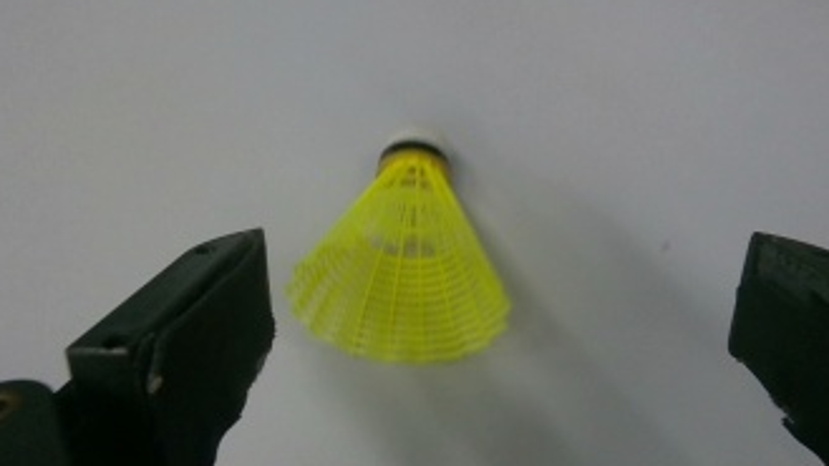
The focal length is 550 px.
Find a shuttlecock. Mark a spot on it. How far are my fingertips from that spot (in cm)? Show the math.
Where the fingertips would meet: at (488, 260), depth ≈ 11.2 cm
Shuttlecock: at (401, 263), depth ≈ 19.1 cm
Forward = object depth − fingertip depth = 19.1 − 11.2 = 7.9 cm
Right of the fingertips ≈ -2.4 cm
Down from the fingertips ≈ 0.6 cm
Straight-line distance = √(forward² + right² + down²) = √(7.9² + (-2.4)² + 0.6²) = 8.3 cm
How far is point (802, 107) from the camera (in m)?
0.23
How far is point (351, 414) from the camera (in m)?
0.18
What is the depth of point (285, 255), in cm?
20.0
